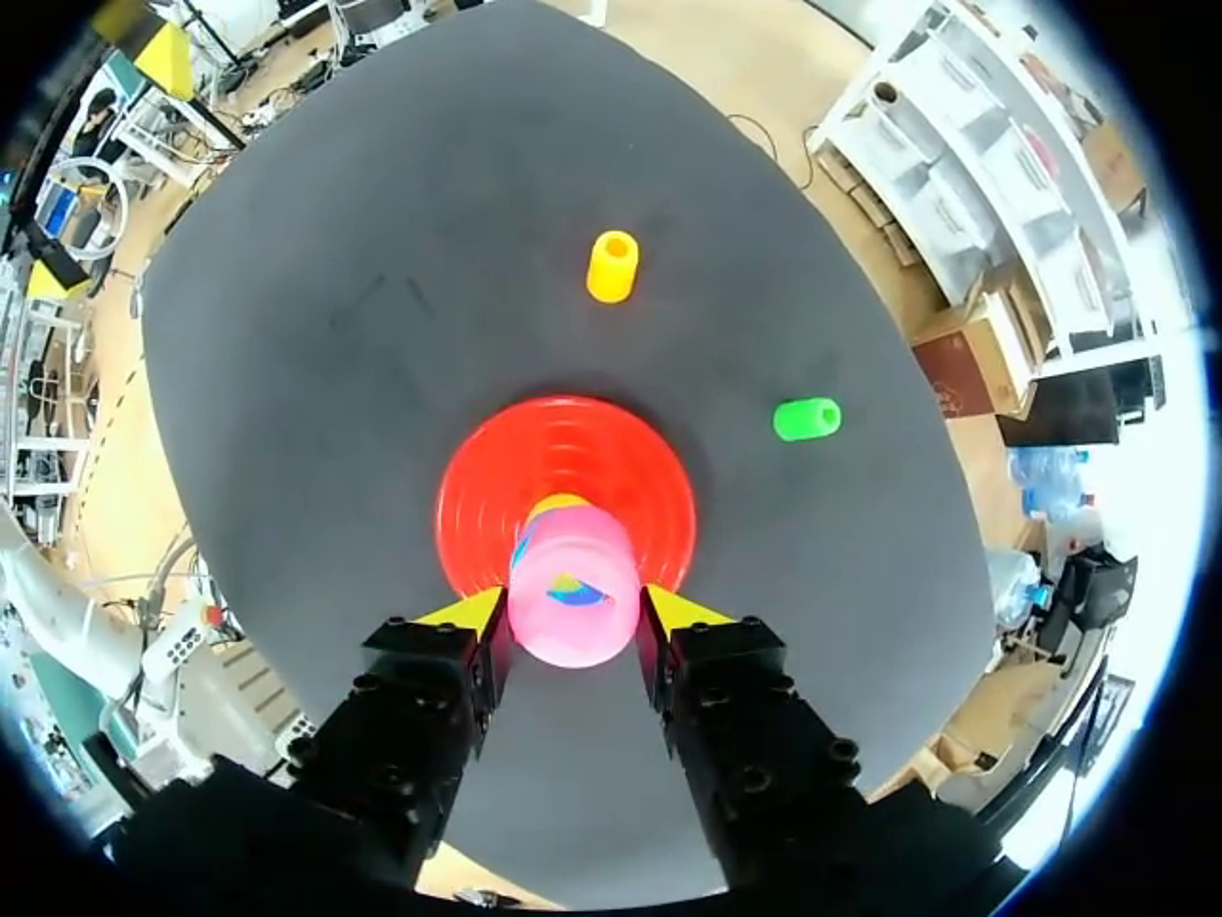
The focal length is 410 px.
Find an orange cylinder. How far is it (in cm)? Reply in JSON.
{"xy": [617, 253], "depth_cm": 22.9}
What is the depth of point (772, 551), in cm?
27.0
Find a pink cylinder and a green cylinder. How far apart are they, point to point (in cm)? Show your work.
Pink cylinder: at (575, 581), depth ≈ 10.7 cm
Green cylinder: at (812, 419), depth ≈ 22.7 cm
Difference across the image ≈ 15.5 cm
Depth difference = 22.7 - 10.7 = 12.0 cm
Total distance = √(difference across the image² + depth difference²) = √(15.5² + 12.0²) = 19.6 cm
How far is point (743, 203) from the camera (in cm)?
27.1
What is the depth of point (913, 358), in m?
0.274
